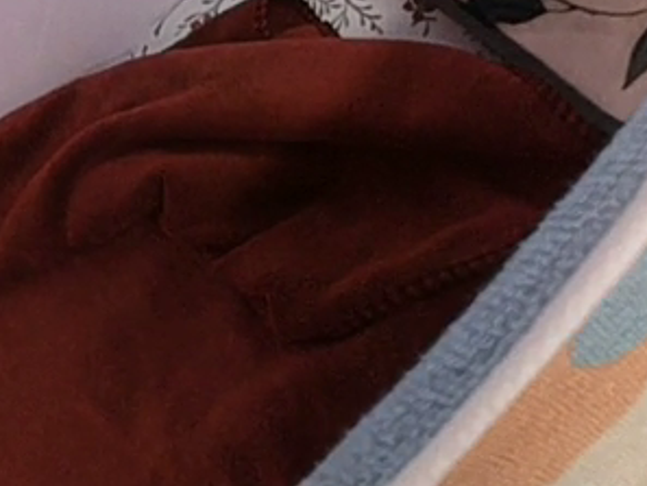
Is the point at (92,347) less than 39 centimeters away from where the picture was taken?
yes
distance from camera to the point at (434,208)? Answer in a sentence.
The image puts the point at (434,208) at a depth of 22.9 centimeters.
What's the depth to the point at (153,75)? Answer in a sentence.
From the lens, the point at (153,75) is about 27.8 centimeters away.
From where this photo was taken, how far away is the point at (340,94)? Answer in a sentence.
From the look of it, the point at (340,94) is 24.0 centimeters from the camera.
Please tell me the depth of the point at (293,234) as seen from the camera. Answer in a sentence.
The estimated depth of the point at (293,234) from the camera is 24.4 centimeters.
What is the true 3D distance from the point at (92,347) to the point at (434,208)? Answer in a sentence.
The point at (92,347) and the point at (434,208) are 15.0 centimeters apart.
